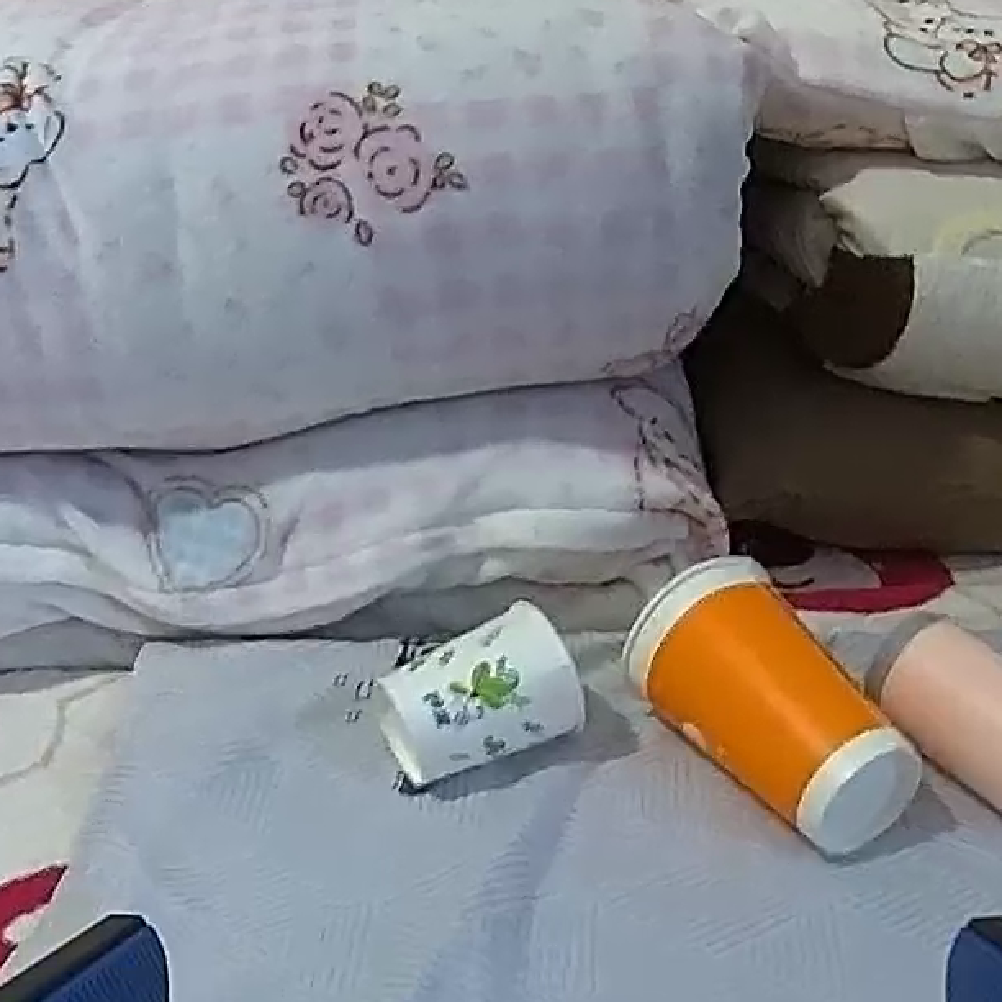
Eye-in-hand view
Does the orange cup near 724,662 come after or before the image centre in a right-to-left scan?
1: after 2: before
2
If the white paper cup near 496,691 tows the orange cup near 724,662 behind it, which way is the pair heading in the image, right or left?
1: left 2: right
1
